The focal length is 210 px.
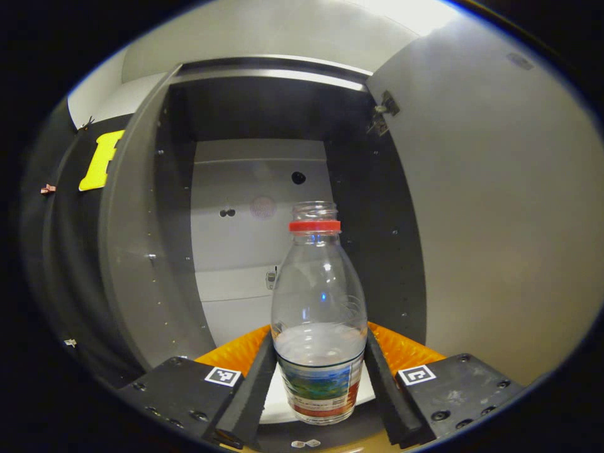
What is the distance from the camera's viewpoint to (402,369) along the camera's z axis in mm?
64

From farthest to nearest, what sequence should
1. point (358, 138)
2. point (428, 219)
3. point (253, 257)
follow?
point (253, 257) > point (358, 138) > point (428, 219)

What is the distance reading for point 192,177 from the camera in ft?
1.468

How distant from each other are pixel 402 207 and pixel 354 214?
15.6 cm

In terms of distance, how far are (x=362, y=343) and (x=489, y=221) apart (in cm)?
18.0

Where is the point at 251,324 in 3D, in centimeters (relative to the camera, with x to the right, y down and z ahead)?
(-12.4, 26.1, 41.1)

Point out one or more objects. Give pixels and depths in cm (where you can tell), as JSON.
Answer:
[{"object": "open cabinet", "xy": [260, 207], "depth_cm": 47.7}, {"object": "swung-out door", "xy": [508, 219]}, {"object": "clear bottle", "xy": [318, 327]}]

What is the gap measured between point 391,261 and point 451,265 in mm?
131

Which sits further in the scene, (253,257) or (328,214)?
(253,257)

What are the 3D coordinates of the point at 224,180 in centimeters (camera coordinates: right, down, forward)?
(-19.4, -12.9, 46.7)

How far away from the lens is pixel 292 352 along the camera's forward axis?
88 millimetres

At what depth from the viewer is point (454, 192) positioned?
178 mm

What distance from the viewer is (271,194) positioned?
491mm

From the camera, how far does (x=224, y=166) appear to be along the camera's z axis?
473 mm

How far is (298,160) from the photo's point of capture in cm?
52.9

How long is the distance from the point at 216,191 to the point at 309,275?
43.5 cm

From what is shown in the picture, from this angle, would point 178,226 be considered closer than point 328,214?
No

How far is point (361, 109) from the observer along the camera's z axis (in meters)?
0.334
